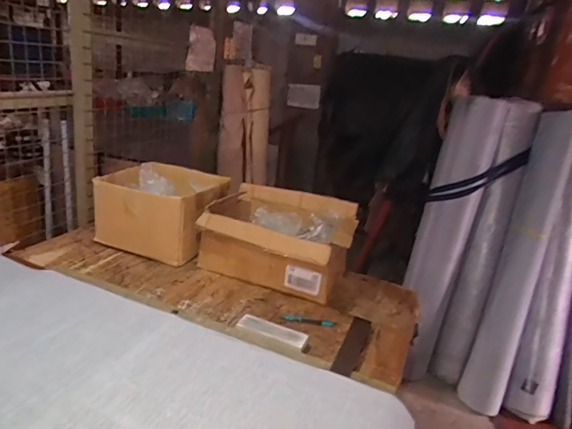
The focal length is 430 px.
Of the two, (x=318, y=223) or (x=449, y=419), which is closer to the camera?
(x=318, y=223)

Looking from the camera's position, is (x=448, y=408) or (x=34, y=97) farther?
(x=448, y=408)

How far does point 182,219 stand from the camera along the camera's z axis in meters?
1.38

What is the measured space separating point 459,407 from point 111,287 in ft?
5.71

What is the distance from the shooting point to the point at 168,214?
4.518 feet

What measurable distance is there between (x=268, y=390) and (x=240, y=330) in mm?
234

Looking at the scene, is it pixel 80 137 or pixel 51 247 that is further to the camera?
pixel 80 137

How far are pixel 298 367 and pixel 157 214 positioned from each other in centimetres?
69.3

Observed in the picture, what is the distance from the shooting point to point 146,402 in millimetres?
814

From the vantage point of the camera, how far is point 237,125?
2.69m

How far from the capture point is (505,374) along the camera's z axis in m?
2.10

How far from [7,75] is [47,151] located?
1.129 feet

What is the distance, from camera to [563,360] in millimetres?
2076

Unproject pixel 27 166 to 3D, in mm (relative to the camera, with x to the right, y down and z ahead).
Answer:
(-1023, -189, 1648)

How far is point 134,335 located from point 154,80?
2.01 metres

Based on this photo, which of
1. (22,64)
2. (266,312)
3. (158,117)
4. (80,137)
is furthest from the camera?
(158,117)

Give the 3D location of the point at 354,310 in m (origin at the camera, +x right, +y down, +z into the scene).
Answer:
(0.198, 0.280, 1.281)

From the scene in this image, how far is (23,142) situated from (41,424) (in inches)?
48.78

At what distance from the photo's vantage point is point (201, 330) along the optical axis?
3.480 feet

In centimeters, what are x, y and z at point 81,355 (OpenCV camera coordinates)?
(-44.7, 30.8, 91.5)

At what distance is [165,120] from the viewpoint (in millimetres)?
2020

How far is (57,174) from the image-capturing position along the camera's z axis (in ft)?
5.55

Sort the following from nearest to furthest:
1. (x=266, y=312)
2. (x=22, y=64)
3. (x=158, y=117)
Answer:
(x=266, y=312) < (x=22, y=64) < (x=158, y=117)
